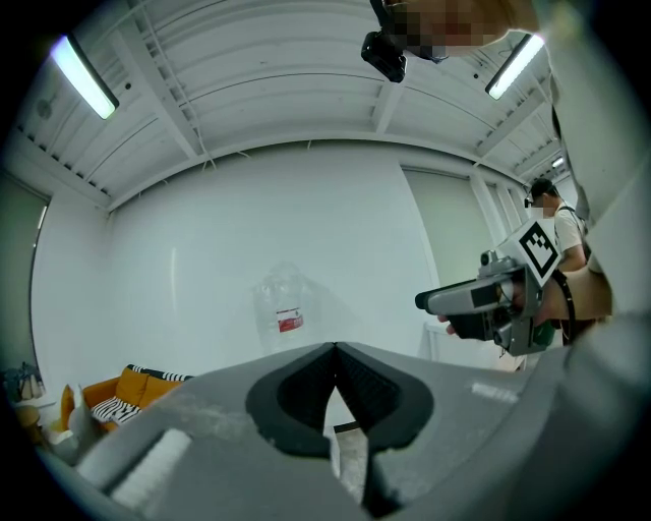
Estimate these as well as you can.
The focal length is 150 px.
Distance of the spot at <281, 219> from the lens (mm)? It's about 1233 millimeters away.
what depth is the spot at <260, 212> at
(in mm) The spot at <260, 212> sits about 1233 millimeters away.
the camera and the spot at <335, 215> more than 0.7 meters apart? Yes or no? Yes.
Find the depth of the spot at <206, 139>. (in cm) Estimated at 109.3 centimeters.
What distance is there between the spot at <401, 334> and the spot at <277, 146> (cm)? I get 222.8 centimeters.
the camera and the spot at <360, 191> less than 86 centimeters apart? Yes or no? No.
